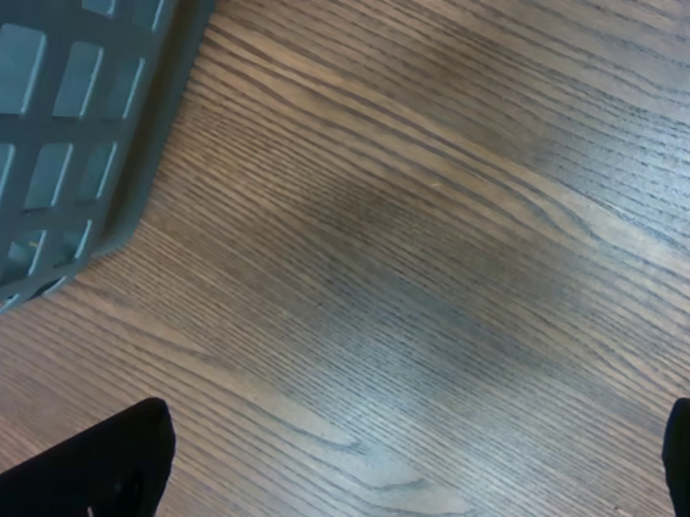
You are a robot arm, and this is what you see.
At what distance from the camera does the grey plastic basket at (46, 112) appear in centimetres?
15.2 cm

The grey plastic basket: left or right of the hand?
Left

From the end effector's own viewpoint, up or down to point at the grey plastic basket?
Up

